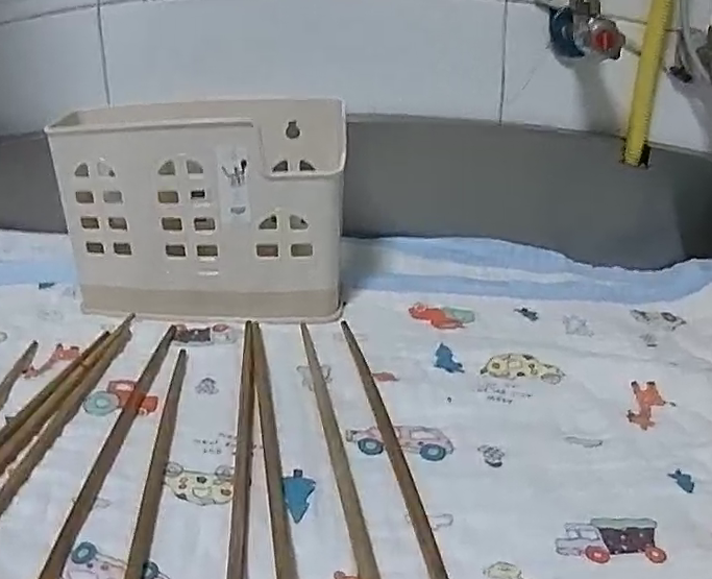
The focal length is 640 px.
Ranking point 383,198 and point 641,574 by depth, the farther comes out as point 383,198.
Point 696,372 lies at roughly 16 inches from the camera.
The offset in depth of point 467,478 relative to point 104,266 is -5 inches.
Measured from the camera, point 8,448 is 12 inches away.
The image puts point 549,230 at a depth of 22 inches.
